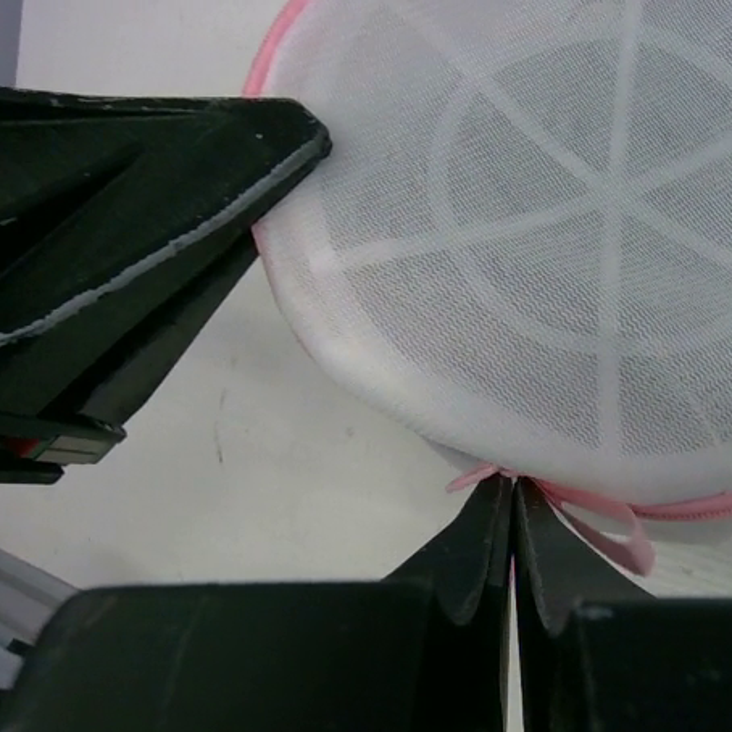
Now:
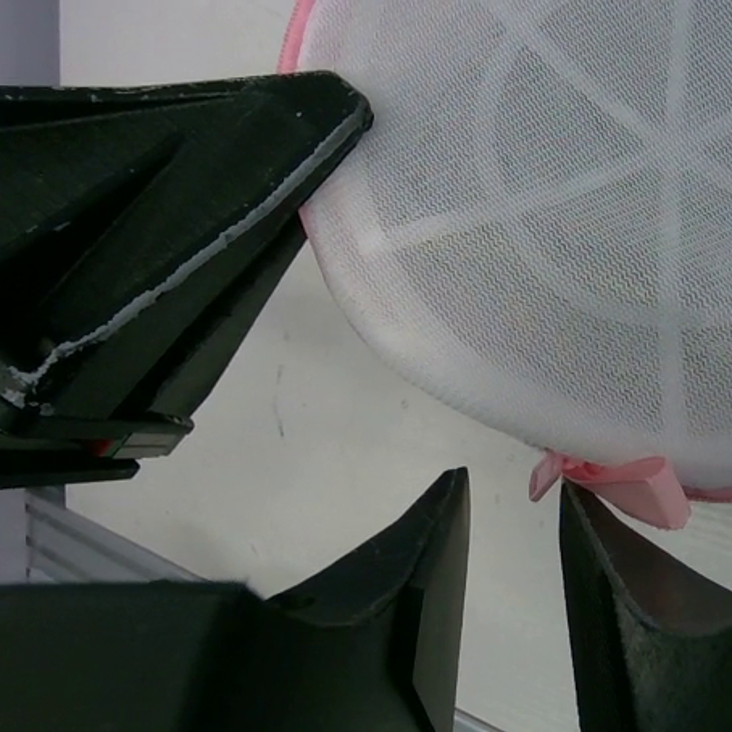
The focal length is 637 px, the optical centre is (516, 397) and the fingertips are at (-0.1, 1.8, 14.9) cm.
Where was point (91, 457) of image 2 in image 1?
[12, 457]
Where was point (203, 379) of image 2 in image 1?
[140, 387]
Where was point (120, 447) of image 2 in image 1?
[45, 449]
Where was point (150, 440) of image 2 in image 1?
[78, 446]
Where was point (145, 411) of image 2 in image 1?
[76, 414]
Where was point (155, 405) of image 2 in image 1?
[87, 408]
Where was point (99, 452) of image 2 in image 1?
[21, 452]
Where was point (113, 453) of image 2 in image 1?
[37, 455]
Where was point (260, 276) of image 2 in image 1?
[208, 288]
